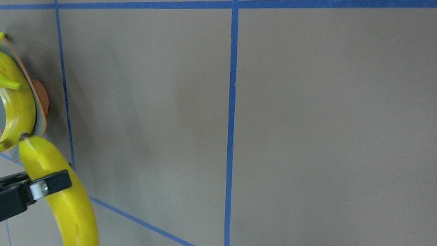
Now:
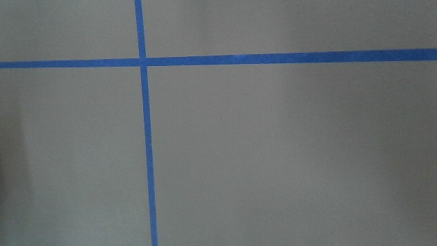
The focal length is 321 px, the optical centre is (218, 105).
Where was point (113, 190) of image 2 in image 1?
[195, 124]
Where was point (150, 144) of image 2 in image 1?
[235, 84]
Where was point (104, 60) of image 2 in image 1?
[196, 2]
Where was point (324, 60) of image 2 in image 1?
[428, 5]
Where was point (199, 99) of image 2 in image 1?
[288, 41]
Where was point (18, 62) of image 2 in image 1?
[112, 3]
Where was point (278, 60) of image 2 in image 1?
[377, 5]
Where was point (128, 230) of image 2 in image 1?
[206, 160]
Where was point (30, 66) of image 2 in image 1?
[123, 7]
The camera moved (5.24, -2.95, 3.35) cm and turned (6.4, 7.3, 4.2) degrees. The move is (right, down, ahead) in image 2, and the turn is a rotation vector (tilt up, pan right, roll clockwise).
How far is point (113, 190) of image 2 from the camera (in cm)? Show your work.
In image 1: (195, 124)
Lens distortion: small
Without the rotation = (195, 124) rotated by (-6.4, -7.3, -4.2) degrees = (156, 164)
Shift in x = 156 - 113 = 43 px
Pixels from centre = 156 - 218 = -62 px
Depth = (focal length * move right - pixels from centre * move ahead) / shift = (321 * 5.24 - (-62) * 3.35) / 43 = (1682.04 - (-207.7)) / 43 = 1889.74 / 43 = 43.9 cm
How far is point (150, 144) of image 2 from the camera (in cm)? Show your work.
In image 1: (235, 84)
Lens distortion: small
Without the rotation = (235, 84) rotated by (-6.4, -7.3, -4.2) degrees = (194, 120)
Shift in x = 194 - 150 = 44 px
Pixels from centre = 194 - 218 = -24 px
Depth = (focal length * move right - pixels from centre * move ahead) / shift = (321 * 5.24 - (-24) * 3.35) / 44 = (1682.04 - (-80.4)) / 44 = 1762.44 / 44 = 40.1 cm
